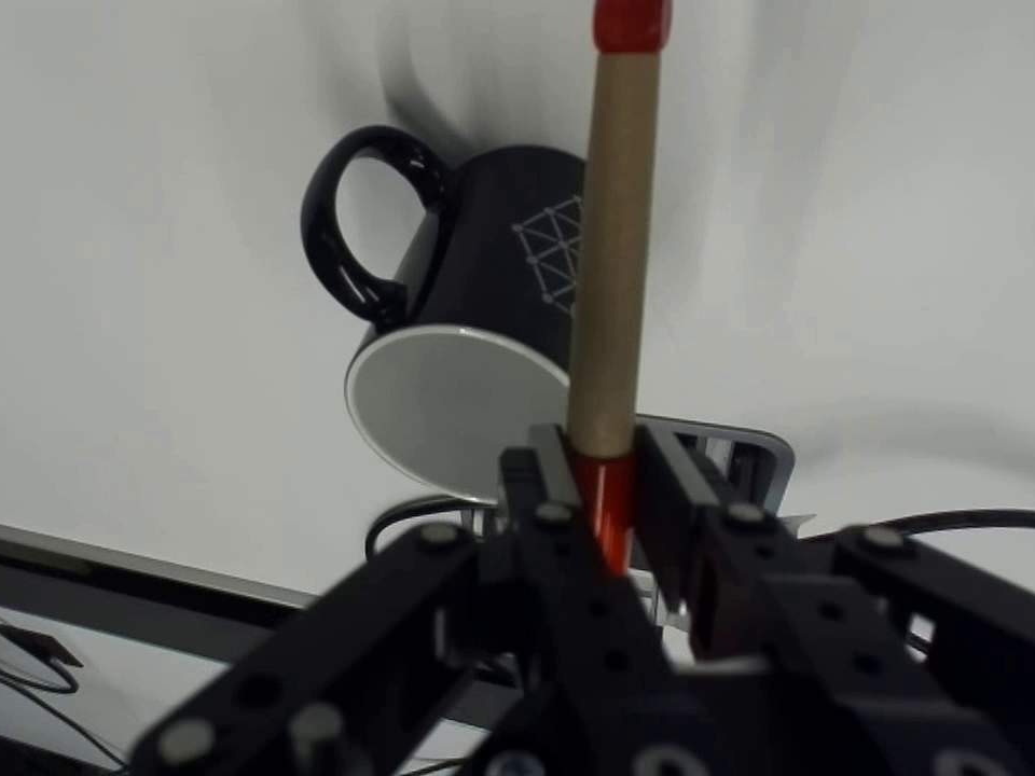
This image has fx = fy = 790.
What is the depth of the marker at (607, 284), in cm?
14.9
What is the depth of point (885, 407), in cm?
32.2
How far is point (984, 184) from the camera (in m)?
0.247
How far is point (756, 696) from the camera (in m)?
0.091
